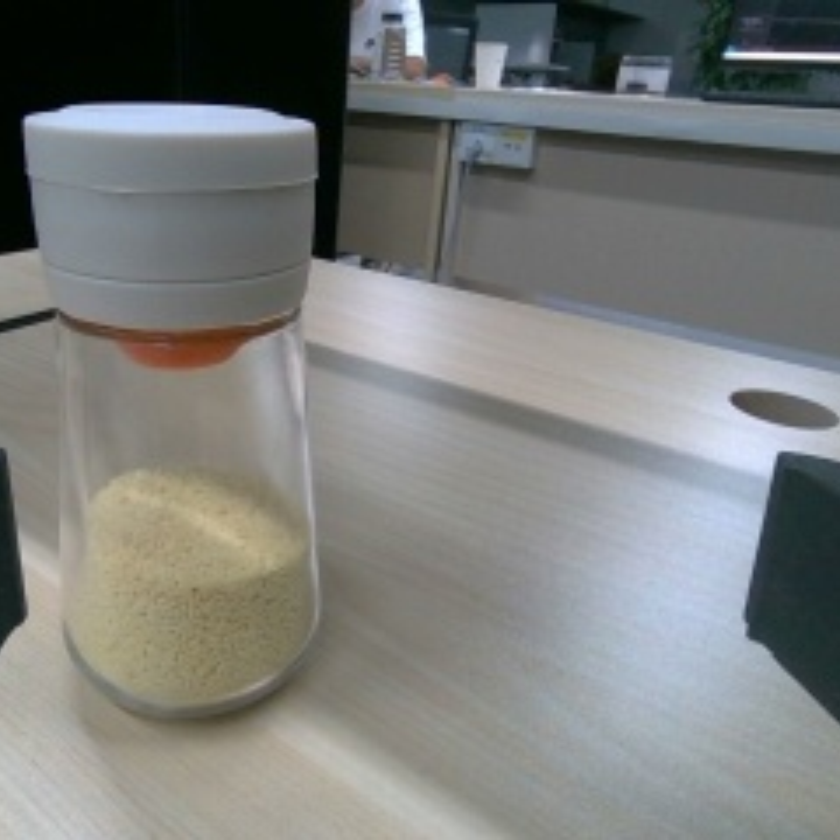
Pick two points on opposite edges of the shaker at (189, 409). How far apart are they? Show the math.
True size ≈ 5.0 cm
Endpoints: (61, 412), (306, 408)
Size in pixels = √((306 − 61)² + (412 − 408)²) = 245 px
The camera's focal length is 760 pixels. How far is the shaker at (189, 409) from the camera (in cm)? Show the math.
Depth = focal length × true size / size in pixels = 760 × 5.0 / 245 = 15.5 cm
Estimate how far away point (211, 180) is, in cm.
12.3
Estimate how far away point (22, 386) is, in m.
0.367
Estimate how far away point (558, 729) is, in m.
0.189
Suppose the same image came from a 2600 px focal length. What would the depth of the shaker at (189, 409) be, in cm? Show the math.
Depth = focal length × true size / size in pixels = 2600 × 5.0 / 245 = 53.1 cm
